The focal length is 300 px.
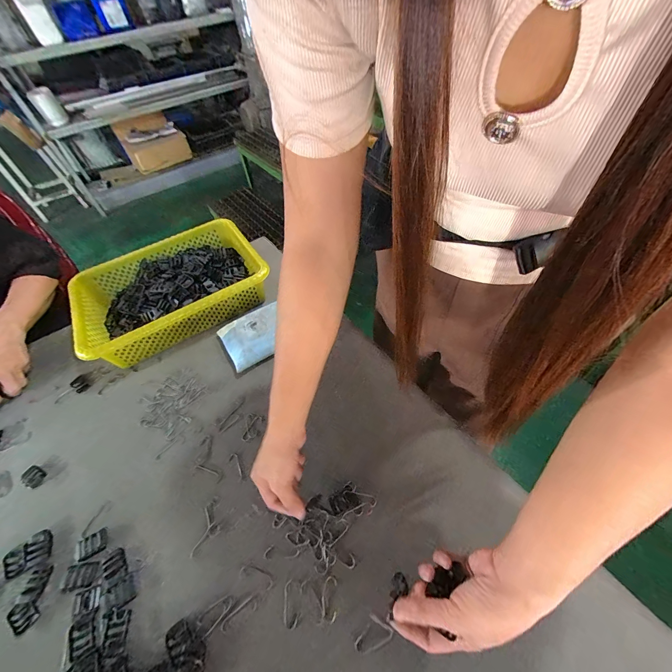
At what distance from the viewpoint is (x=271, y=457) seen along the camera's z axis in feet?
1.14

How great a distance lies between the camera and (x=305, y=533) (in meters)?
0.39

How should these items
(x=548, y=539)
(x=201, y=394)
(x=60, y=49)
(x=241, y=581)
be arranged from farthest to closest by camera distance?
(x=60, y=49) > (x=201, y=394) > (x=241, y=581) > (x=548, y=539)

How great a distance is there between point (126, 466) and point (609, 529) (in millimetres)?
569

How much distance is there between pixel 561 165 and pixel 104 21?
2.78m

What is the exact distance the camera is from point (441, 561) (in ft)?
0.97

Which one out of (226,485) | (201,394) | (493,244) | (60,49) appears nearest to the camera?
(493,244)

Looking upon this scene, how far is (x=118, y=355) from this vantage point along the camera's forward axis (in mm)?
531

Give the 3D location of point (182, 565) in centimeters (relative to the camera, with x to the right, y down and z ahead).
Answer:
(-19.4, 29.0, 38.1)

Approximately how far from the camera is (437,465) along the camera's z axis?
43.1 centimetres

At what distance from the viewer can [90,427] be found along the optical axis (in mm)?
503

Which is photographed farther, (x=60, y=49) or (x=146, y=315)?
(x=60, y=49)

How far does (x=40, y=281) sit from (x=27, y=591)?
1.976ft

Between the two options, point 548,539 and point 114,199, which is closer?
point 548,539

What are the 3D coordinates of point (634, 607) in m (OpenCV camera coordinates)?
(0.324, 0.295, 0.327)

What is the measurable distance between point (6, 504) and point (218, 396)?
0.32 m

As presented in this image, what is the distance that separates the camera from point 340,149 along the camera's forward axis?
0.23 meters

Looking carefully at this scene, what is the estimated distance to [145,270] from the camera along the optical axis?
26.21 inches

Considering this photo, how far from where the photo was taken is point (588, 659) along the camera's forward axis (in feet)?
1.02

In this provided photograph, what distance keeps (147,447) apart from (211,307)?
0.26 meters

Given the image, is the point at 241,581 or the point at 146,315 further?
the point at 146,315

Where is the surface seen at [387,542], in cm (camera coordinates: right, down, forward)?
(6.5, 26.2, 38.4)

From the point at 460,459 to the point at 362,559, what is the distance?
18.6 centimetres
